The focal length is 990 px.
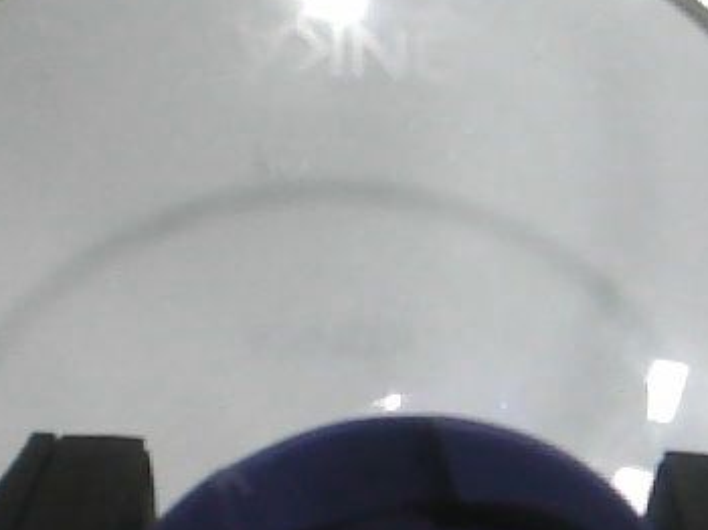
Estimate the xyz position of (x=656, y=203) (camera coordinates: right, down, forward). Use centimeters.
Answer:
(6.3, -1.3, 20.5)

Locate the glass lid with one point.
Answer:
[334, 189]

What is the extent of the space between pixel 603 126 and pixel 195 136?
83mm

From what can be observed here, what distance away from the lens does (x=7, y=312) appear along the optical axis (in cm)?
20.4

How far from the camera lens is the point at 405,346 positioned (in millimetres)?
207

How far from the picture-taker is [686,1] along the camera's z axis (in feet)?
0.484

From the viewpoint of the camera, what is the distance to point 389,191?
0.665ft

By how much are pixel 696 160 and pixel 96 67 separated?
123 mm

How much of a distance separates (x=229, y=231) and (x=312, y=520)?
0.403ft

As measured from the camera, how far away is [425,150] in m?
0.202

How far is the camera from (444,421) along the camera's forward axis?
0.086m

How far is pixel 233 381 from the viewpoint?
206mm

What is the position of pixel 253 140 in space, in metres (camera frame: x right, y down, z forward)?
(-0.020, -0.025, 0.201)

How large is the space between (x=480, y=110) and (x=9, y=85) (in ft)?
0.306

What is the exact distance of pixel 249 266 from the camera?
0.669 feet
